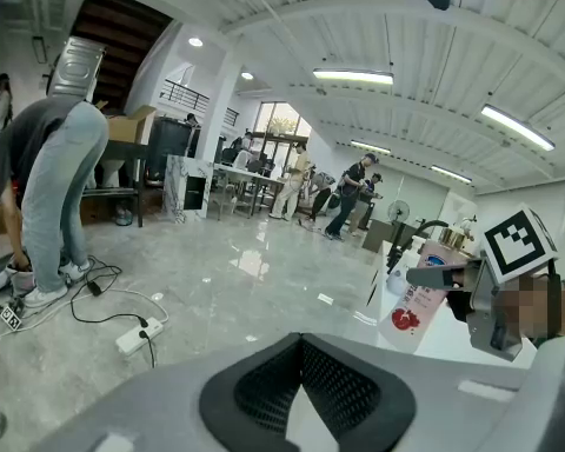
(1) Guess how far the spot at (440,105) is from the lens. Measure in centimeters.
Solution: 201.2 centimeters
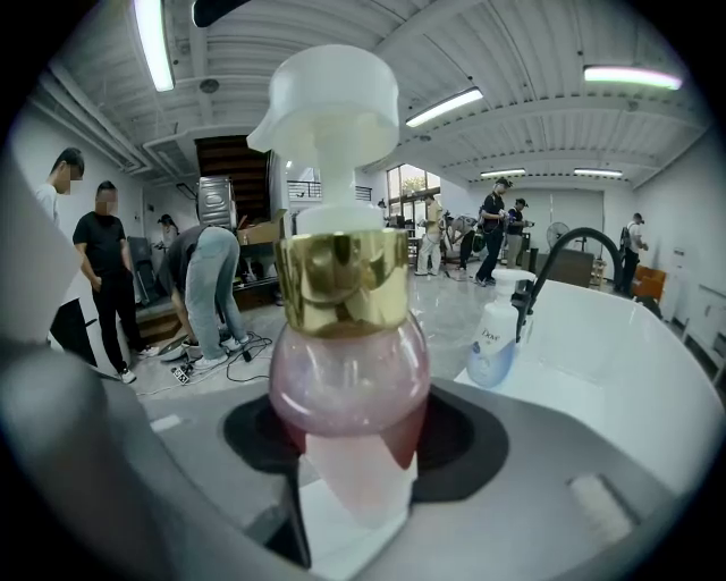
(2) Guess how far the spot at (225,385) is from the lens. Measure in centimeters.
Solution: 85.2 centimeters
